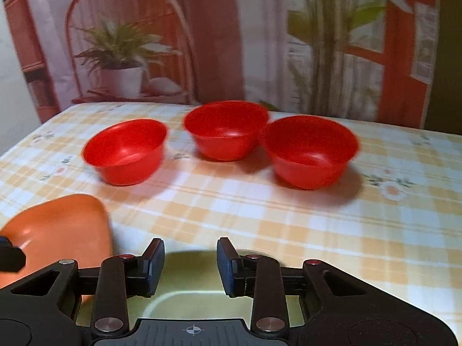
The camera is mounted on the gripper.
Measured across, the smaller red bowl at (126, 152) comes to 10 cm.
Weighing the large red bowl at (310, 150) against the smaller red bowl at (126, 152) for camera distance, the nearer is the large red bowl.
